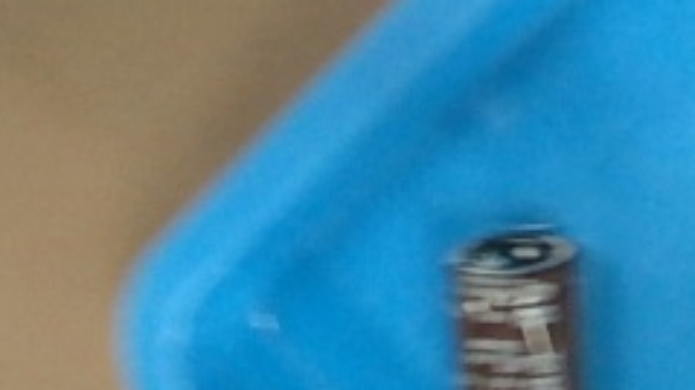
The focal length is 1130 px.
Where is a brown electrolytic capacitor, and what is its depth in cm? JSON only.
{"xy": [521, 373], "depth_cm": 24.4}
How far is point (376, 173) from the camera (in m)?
0.27
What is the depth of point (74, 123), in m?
0.29
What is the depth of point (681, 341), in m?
0.27
